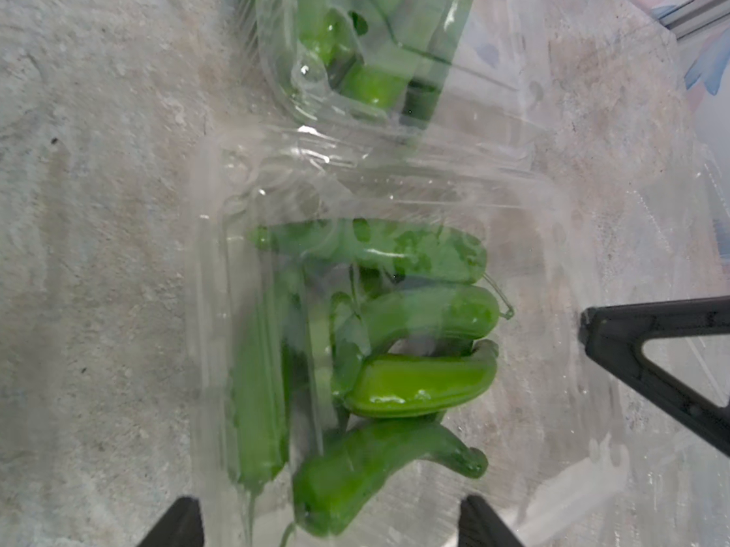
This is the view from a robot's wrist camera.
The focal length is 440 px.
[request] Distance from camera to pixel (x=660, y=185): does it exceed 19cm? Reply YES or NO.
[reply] YES.
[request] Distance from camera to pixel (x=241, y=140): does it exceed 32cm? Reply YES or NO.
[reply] NO.
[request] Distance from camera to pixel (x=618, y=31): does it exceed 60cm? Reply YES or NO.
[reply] NO.
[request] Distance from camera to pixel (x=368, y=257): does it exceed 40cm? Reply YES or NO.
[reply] NO.
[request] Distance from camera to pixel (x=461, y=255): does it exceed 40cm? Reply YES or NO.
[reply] NO.
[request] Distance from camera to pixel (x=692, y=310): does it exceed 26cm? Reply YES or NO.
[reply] NO.
